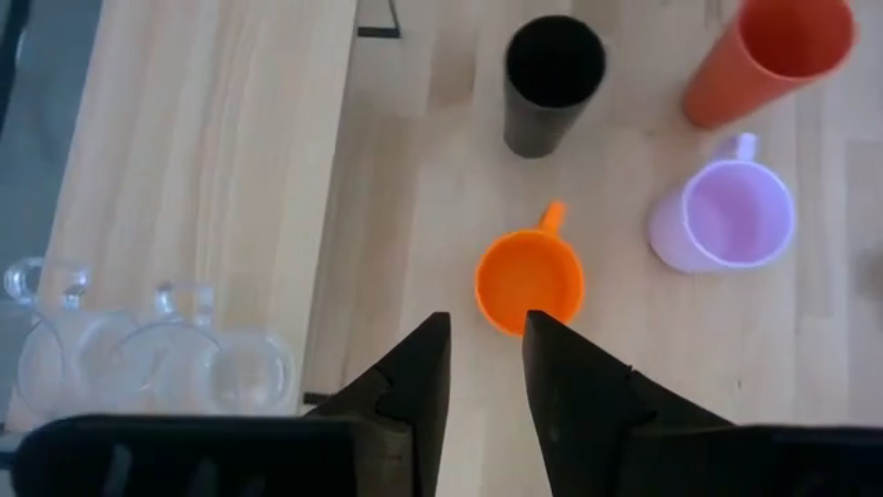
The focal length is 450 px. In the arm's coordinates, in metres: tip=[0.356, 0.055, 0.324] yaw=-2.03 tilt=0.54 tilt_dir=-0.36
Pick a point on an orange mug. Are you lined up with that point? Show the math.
Orange mug: at (531, 280)
Where the gripper would land: (477, 336)
Error right in the image: about 0.050 m
Error up in the image: about 0.049 m
Image right, in the arm's axes = (cos(yaw), sin(yaw)) = (cos(-2.03), sin(-2.03)) = (-0.443, -0.896)
Image up, in the arm's axes = (-sin(yaw), cos(yaw)) = (0.896, -0.443)
Move = error right * image right + error up * image up = 0.050 * (-0.443, -0.896) + 0.049 * (0.896, -0.443) = (0.022, -0.067) m
Target = tip + move = (0.356, 0.055) + (0.022, -0.067) = (0.378, -0.012) m
Length of the move = sqrt(0.022^2 + (-0.067)^2) = 0.071 m
Lined up (within 0.02 m)? 0.071 >= 0.02, so no
